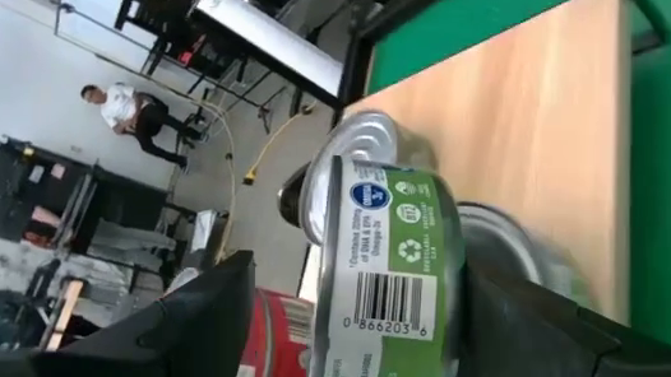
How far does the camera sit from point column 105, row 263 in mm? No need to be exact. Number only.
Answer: 2944
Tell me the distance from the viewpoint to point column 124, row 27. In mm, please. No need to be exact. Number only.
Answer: 2074
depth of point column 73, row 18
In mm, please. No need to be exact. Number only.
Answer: 3364
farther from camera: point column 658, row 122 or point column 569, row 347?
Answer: point column 658, row 122
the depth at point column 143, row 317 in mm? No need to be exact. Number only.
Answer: 66
